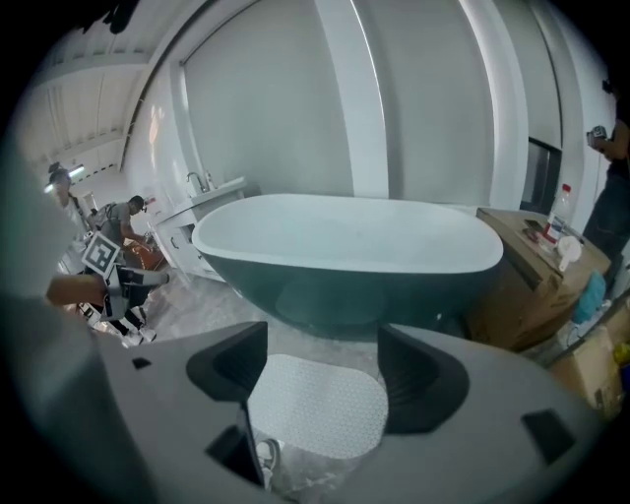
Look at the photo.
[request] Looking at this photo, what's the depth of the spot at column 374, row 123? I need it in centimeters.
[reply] 61 cm.
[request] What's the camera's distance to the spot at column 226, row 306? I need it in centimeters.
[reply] 101 cm.
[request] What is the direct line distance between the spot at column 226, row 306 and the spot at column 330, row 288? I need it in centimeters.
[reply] 105 cm.
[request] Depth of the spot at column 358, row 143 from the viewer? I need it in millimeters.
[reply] 698 mm.
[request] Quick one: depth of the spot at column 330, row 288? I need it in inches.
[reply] 15 in.
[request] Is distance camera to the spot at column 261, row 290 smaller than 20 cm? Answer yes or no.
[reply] No.
